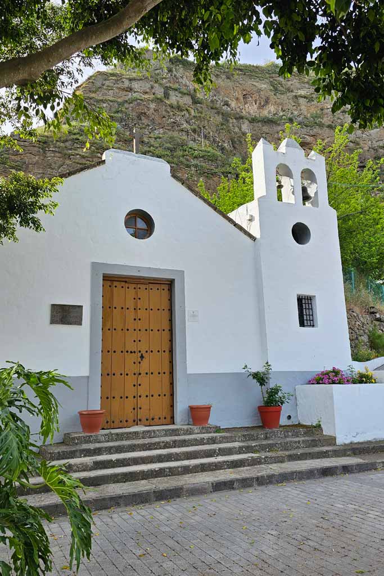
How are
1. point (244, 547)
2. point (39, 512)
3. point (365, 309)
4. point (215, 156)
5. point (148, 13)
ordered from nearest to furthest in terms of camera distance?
1. point (39, 512)
2. point (244, 547)
3. point (148, 13)
4. point (365, 309)
5. point (215, 156)

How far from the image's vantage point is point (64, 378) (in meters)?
6.95

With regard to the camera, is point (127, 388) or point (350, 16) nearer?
point (350, 16)

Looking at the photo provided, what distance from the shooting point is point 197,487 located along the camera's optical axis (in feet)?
18.4

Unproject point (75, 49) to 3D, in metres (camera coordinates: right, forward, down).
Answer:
(-1.17, 4.44, -2.40)

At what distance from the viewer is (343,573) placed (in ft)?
10.8

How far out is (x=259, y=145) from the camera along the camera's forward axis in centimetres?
993

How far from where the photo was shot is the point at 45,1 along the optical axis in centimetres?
557

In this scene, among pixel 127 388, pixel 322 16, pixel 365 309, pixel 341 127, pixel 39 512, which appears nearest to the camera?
pixel 39 512

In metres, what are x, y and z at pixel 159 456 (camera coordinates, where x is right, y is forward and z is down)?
(-0.47, 6.37, 2.43)

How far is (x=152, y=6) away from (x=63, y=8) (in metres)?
2.48

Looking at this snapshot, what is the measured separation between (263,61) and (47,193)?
46528 mm

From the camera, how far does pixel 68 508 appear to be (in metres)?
2.08

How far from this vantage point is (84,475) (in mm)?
5574

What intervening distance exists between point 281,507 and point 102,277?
475 cm

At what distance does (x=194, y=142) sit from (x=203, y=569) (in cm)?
3137

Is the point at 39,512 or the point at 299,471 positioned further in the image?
the point at 299,471

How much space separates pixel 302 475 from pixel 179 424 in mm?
2352

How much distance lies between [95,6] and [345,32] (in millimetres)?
3137

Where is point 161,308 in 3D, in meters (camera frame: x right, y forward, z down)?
(-0.59, 8.41, 0.39)

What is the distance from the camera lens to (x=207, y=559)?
11.9 feet

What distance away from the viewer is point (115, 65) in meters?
6.49

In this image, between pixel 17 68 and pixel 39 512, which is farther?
pixel 17 68
